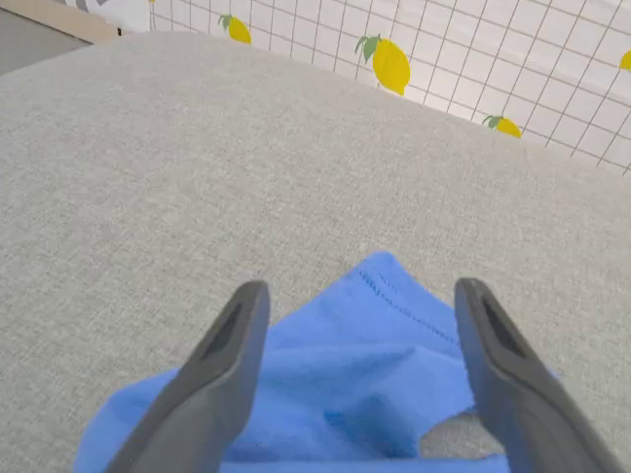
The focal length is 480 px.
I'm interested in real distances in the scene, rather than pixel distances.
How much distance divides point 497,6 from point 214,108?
661 millimetres

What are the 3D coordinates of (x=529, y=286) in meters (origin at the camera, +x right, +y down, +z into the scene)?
(0.116, 0.027, 0.250)

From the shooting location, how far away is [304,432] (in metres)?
0.171

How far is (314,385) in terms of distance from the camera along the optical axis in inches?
7.14

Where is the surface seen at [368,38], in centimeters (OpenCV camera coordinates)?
(10.3, -38.3, 93.4)

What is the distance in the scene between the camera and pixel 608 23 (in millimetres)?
746

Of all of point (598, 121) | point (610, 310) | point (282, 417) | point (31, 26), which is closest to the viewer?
point (282, 417)

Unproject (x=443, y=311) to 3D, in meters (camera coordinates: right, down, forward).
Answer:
(0.061, 0.036, 0.222)

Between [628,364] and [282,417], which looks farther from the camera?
[628,364]

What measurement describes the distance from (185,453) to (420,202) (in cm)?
24.6

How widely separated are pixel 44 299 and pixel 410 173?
225mm

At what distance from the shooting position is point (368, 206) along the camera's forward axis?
0.930 ft

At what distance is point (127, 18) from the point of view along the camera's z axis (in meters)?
1.159

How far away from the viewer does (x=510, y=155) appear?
0.382m

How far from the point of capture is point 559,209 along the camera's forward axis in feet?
1.041

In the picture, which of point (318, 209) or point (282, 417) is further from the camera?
point (318, 209)

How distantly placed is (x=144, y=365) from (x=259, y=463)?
63 millimetres

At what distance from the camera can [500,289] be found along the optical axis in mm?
245

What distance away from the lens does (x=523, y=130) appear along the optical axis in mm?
888

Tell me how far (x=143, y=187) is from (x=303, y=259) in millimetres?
103

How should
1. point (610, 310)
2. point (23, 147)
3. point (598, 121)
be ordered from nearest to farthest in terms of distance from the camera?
1. point (610, 310)
2. point (23, 147)
3. point (598, 121)

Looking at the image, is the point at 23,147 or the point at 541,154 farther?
the point at 541,154

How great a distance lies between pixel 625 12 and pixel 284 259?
79.2 cm
